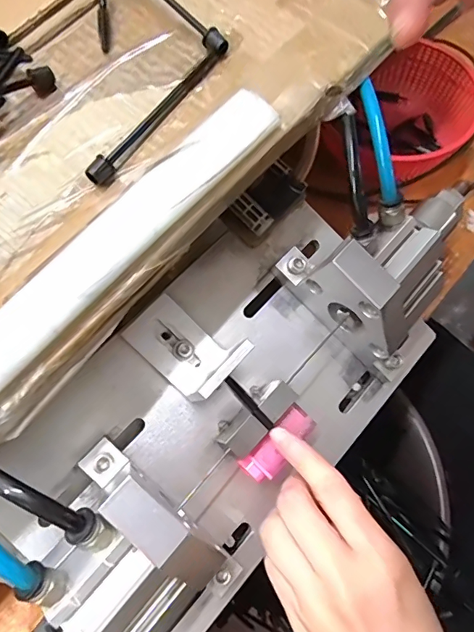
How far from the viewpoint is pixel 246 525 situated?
0.28m

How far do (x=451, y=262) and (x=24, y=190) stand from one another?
0.31 metres

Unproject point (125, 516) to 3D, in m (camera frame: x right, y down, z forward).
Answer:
(-0.048, 0.087, 0.199)

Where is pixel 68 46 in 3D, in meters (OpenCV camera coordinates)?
(-0.095, -0.152, 0.258)

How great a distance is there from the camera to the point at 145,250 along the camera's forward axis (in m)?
0.21

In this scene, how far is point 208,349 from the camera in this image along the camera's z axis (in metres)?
0.29

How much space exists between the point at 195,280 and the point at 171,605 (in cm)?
17.9

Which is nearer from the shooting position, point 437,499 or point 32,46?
point 32,46

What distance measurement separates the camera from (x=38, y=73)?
9.47 inches

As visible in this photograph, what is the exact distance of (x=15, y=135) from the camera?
0.793 ft

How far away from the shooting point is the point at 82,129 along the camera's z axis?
24.0 cm

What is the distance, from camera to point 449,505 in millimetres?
455

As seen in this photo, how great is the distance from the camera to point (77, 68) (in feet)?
0.83

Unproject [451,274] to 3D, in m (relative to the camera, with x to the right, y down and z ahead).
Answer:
(0.171, -0.033, 0.366)

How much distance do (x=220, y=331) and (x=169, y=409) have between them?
0.189 feet

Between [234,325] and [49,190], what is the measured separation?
0.13 meters

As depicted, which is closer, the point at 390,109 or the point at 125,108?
the point at 125,108

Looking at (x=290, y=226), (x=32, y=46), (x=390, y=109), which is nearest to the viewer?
(x=32, y=46)

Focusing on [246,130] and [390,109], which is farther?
[390,109]

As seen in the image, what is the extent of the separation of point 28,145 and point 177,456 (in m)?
0.19

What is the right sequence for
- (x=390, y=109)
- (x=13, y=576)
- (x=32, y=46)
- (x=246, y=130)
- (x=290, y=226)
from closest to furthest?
(x=13, y=576)
(x=246, y=130)
(x=32, y=46)
(x=290, y=226)
(x=390, y=109)

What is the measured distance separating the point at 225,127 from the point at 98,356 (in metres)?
0.15

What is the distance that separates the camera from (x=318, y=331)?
30.9 centimetres
